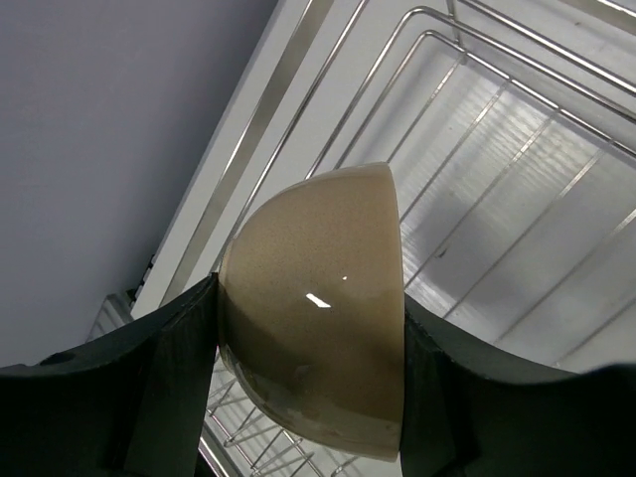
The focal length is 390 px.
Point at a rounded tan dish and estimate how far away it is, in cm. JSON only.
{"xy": [312, 302], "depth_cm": 10.9}
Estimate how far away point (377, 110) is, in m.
0.277
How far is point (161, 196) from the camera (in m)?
0.421
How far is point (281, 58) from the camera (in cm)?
31.3
